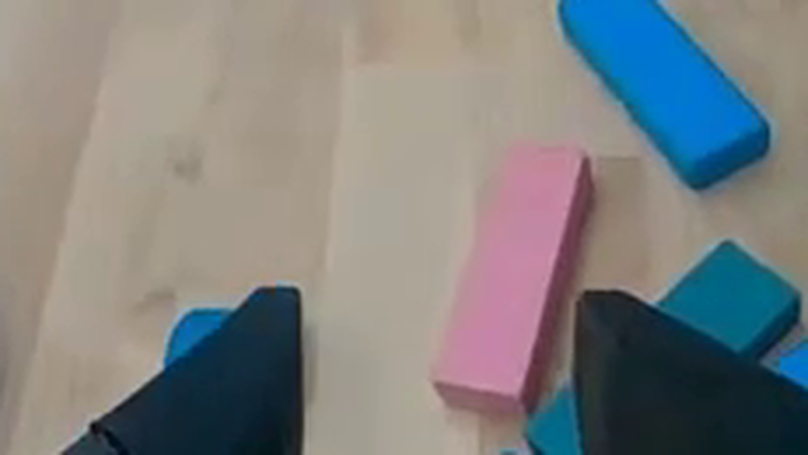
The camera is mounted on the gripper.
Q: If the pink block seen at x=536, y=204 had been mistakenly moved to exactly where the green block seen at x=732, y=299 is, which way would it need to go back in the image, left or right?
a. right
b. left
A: b.
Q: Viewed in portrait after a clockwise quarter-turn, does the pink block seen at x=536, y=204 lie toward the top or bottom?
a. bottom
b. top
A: a.
